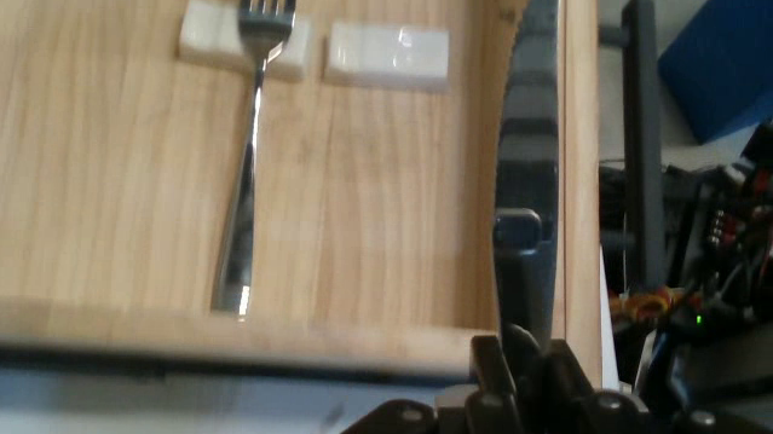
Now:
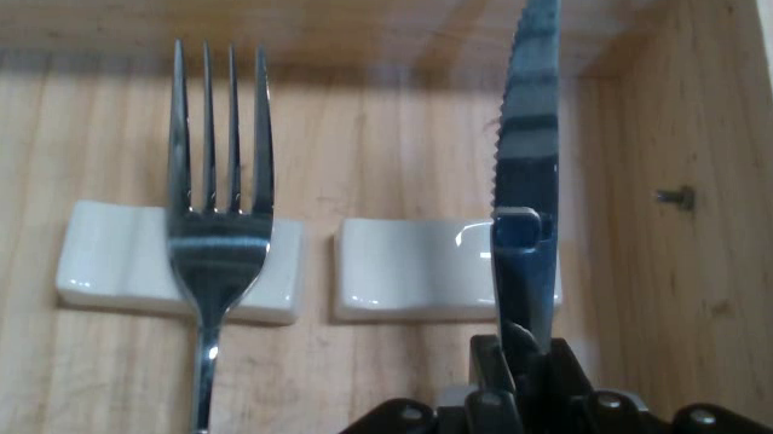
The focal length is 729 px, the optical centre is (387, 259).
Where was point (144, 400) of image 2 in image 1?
[222, 110]
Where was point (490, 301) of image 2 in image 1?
[410, 72]
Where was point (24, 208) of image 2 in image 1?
[156, 6]
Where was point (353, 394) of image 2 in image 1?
[333, 119]
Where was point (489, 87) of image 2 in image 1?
out of view
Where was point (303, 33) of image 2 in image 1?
out of view
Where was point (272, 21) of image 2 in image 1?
out of view
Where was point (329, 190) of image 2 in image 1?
[326, 11]
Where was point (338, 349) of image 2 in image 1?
[326, 96]
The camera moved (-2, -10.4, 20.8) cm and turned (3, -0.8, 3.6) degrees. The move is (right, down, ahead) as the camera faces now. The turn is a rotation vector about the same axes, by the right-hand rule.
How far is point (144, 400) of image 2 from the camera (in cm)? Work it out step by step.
In image 1: (222, 110)
Lens distortion: small
Without the rotation = (222, 110) rotated by (-3, 0.8, -3.6) degrees = (226, 160)
Parallax in y = 160 - 400 = -240 px
Pixels from centre = 160 - 259 = -99 px
Depth = (focal length × move down - pixels from centre × move ahead) / parallax = (729 × (-10.4) - (-99) × 20.8) / (-240) = (-7581.6 - (-2059.2)) / (-240) = -5522.4 / (-240) = 23.0 cm
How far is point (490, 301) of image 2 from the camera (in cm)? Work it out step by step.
In image 1: (410, 72)
Lens distortion: small
Without the rotation = (410, 72) rotated by (-3, 0.8, -3.6) degrees = (409, 111)
Parallax in y = 111 - 301 = -190 px
Pixels from centre = 111 - 259 = -148 px
Depth = (focal length × move down - pixels from centre × move ahead) / parallax = (729 × (-10.4) - (-148) × 20.8) / (-190) = (-7581.6 - (-3078.4)) / (-190) = -4503.2 / (-190) = 23.7 cm
